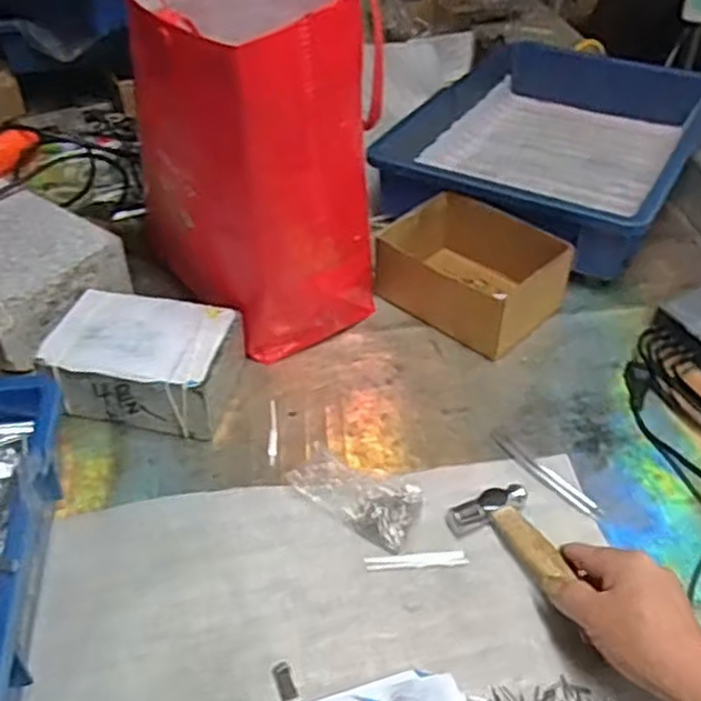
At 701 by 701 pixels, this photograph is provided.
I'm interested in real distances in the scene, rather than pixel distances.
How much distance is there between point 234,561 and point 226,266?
0.806 feet

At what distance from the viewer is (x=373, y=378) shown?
0.66m

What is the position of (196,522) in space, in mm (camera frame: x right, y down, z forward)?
(-112, 125, 546)

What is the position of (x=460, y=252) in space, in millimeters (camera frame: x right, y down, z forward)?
(113, -100, 790)

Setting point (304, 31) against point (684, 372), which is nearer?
point (304, 31)

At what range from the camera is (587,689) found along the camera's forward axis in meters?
0.46

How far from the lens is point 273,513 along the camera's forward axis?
1.822ft

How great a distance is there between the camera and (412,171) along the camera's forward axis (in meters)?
0.76

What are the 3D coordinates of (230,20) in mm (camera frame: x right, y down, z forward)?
(-110, -302, 712)

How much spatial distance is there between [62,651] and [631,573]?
357 millimetres

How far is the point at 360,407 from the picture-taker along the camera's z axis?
0.64m

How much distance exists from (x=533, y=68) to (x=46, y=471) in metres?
0.81

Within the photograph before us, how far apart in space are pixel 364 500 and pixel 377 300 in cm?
24.4

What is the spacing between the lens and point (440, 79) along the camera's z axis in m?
1.07

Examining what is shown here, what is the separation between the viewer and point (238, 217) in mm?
584

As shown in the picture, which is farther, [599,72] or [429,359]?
[599,72]

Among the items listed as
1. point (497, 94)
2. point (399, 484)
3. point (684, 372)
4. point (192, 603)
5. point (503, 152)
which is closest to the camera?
point (192, 603)

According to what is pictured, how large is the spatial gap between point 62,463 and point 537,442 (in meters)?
0.38

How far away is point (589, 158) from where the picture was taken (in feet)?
3.04

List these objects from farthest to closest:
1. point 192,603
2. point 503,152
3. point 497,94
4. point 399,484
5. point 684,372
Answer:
point 497,94 > point 503,152 > point 684,372 > point 399,484 > point 192,603

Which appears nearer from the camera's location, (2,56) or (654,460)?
(654,460)

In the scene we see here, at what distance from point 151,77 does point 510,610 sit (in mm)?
445

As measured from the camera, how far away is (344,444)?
0.60 metres
